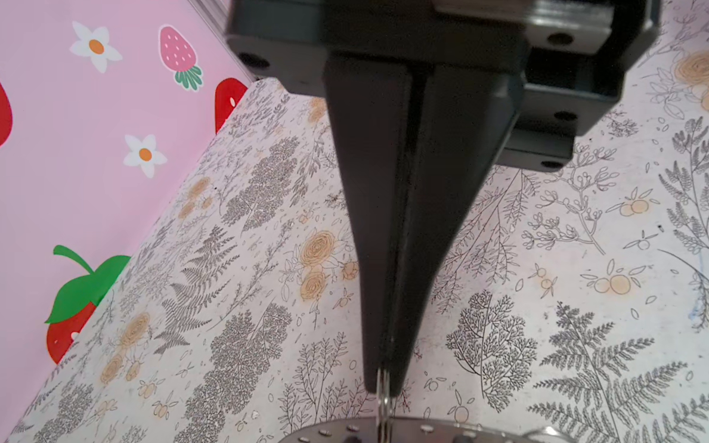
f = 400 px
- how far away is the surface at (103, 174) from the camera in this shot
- Approx. 0.622 meters.
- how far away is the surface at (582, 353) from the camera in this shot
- Approx. 0.214 meters.
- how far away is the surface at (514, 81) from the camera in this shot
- Approx. 0.083 meters.
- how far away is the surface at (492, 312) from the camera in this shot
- Approx. 0.260 meters.
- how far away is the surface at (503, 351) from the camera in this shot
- Approx. 0.240 meters.
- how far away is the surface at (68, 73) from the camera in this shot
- Approx. 0.601 meters.
